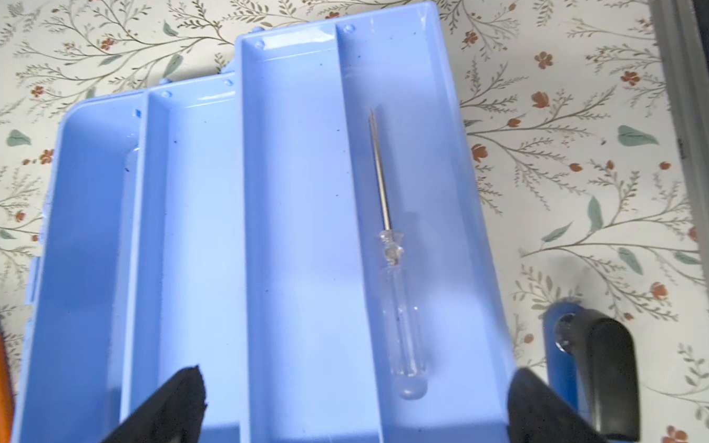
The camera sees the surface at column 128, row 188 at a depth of 34 cm.
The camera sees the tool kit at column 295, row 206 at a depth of 21 cm.
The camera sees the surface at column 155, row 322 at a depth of 24 cm.
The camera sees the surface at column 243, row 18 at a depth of 37 cm.
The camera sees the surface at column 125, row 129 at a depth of 32 cm.
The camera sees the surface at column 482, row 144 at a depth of 31 cm.
